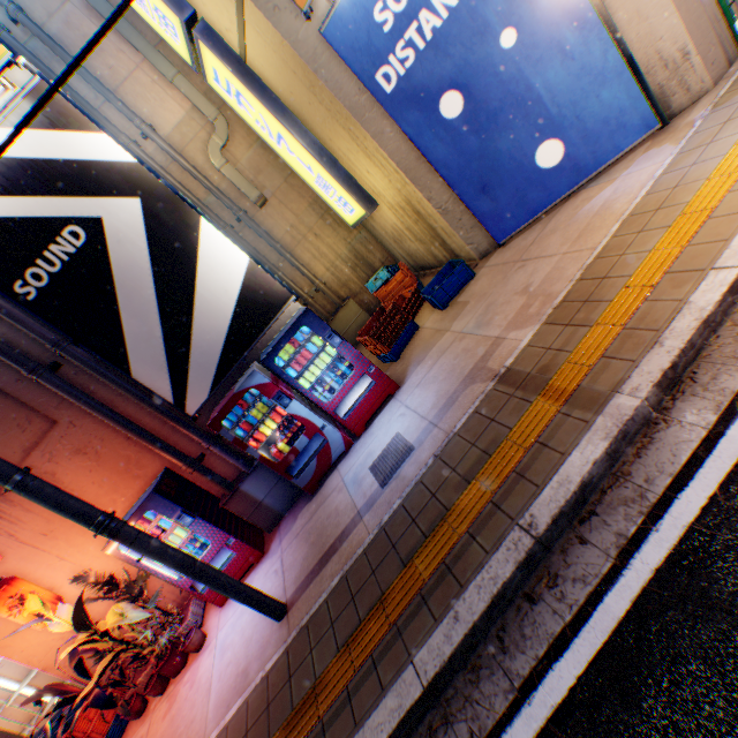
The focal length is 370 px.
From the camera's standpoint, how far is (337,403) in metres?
6.04

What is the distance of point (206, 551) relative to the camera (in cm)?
583

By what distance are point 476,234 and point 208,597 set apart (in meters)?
7.85

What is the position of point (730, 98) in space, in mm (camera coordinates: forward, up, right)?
(4547, 3332, 4455)

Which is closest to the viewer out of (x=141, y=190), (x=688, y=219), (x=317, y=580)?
(x=688, y=219)

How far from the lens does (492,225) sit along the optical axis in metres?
6.62

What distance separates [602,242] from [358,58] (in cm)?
444

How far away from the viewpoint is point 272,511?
6.51 metres

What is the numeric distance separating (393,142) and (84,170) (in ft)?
15.4

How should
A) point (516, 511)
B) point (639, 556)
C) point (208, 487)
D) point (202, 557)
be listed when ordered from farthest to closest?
point (208, 487) > point (202, 557) > point (516, 511) > point (639, 556)

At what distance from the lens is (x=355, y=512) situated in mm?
4926

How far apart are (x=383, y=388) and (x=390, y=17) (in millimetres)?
5320

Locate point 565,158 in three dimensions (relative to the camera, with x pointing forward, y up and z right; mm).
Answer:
(5699, 3250, 3037)

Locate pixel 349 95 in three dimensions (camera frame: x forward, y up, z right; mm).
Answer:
(6031, 4476, -311)

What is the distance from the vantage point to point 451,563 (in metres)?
3.26

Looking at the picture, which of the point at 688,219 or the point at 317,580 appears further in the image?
the point at 317,580

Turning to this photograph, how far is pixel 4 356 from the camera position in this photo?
512cm

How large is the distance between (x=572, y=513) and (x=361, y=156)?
6903mm

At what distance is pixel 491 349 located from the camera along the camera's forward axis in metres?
4.96

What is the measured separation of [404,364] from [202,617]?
219 inches

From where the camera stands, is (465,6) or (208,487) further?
(208,487)

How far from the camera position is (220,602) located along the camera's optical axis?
19.8ft

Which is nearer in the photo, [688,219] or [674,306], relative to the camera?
[674,306]
